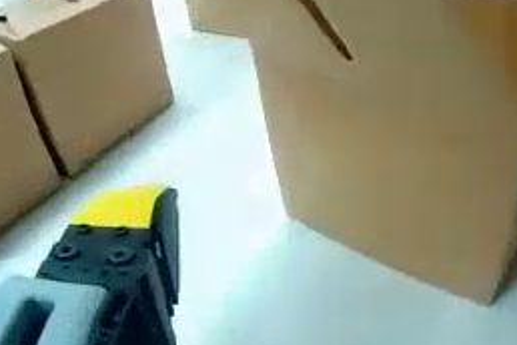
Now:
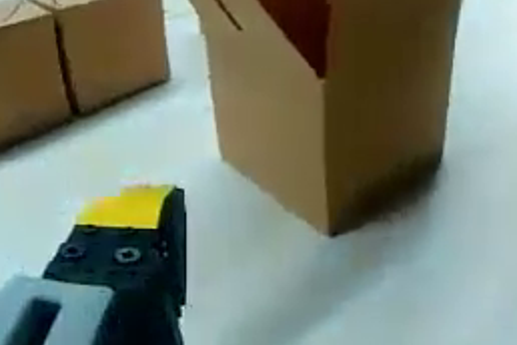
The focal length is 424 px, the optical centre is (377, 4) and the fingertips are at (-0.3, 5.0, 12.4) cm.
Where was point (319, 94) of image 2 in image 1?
[514, 141]
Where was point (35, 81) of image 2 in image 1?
[5, 145]
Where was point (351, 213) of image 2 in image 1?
[507, 272]
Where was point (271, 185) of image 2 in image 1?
[390, 252]
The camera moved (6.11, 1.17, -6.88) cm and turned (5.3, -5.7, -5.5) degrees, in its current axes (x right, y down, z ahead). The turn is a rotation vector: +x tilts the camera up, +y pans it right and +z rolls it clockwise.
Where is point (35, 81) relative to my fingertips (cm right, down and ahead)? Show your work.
Match in image 1: (5, 145)
Lens distortion: too large to triangulate
Depth by eye ≈ 21.2 cm
Right of the camera ≈ -23.0 cm
Down from the camera ≈ 5.2 cm
From the fingertips = (right, down, depth) - fingertips = (-23.0, 5.2, 21.2) - (-0.3, 5.0, 12.4) = (-22.7, 0.2, 8.8) cm
If I closed now, would that point be between the fingertips? no
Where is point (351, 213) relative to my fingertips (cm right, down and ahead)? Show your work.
Match in image 1: (507, 272)
Lens distortion: too large to triangulate
Depth by eye ≈ 18.3 cm
Right of the camera ≈ -1.2 cm
Down from the camera ≈ 9.9 cm
From the fingertips = (right, down, depth) - fingertips = (-1.2, 9.9, 18.3) - (-0.3, 5.0, 12.4) = (-0.9, 4.9, 5.9) cm
If I closed now, would that point be between the fingertips? no
